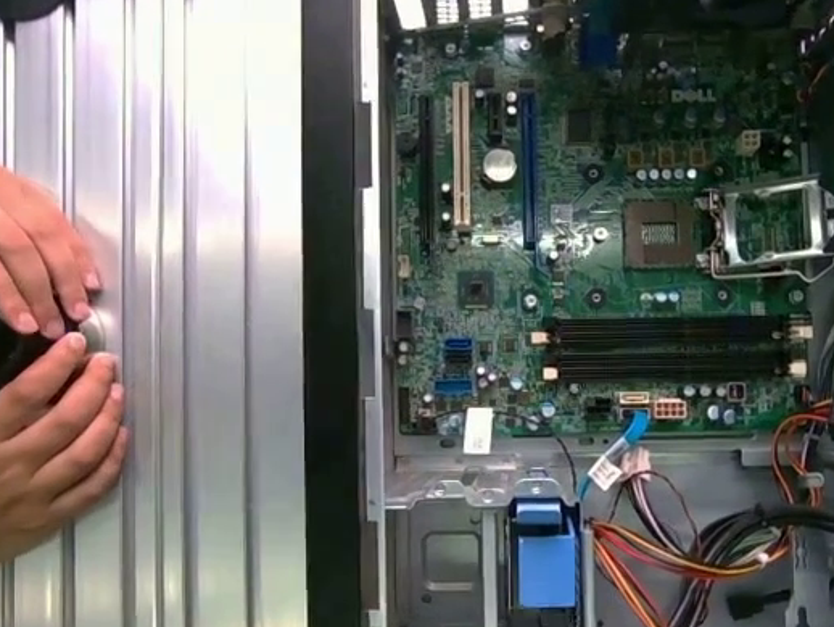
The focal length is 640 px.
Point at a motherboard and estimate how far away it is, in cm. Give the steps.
Pixel: (564, 303)
Edges: (600, 49), (600, 431)
Size in pixels = 431 − 49 = 382 px
Actual size ≈ 22.6 cm
Depth = focal length × actual size / size in pixels = 640 × 22.6 / 382 = 37.9 cm
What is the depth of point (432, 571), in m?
0.391
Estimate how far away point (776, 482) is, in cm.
36.4
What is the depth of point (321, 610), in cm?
22.2
